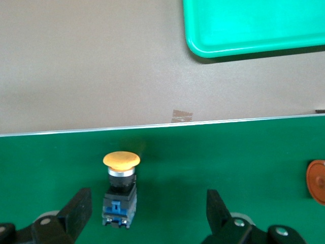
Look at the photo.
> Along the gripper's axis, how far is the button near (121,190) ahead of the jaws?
4 cm
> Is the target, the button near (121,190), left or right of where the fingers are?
left
